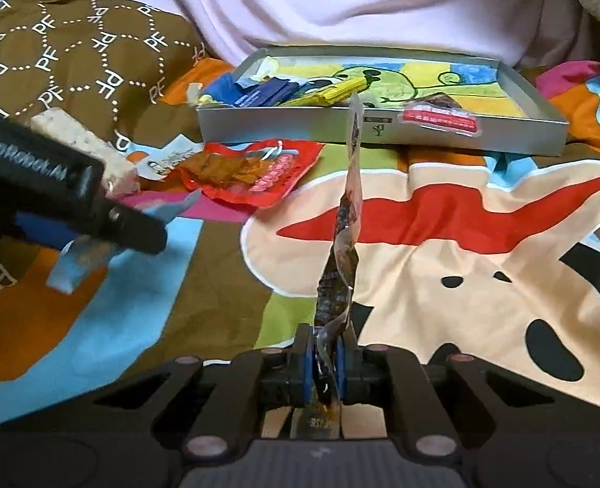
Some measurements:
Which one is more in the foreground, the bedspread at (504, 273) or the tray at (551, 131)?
The bedspread.
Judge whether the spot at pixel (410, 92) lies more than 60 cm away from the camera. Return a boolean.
False
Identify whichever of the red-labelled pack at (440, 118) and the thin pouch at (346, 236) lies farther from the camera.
The red-labelled pack.
